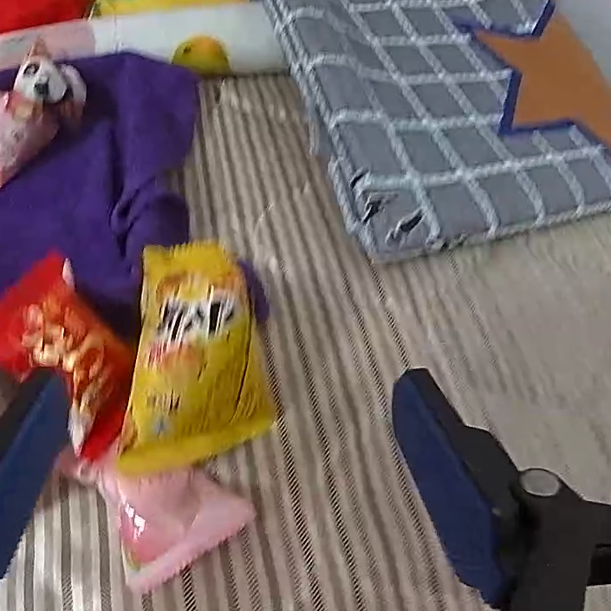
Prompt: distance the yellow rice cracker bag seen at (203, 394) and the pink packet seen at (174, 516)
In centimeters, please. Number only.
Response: 4.7

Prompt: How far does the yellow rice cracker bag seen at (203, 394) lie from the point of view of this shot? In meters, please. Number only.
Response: 0.181

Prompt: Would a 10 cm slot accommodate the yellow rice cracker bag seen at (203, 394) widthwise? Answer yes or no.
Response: yes

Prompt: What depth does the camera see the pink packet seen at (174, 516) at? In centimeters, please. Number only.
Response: 17.2

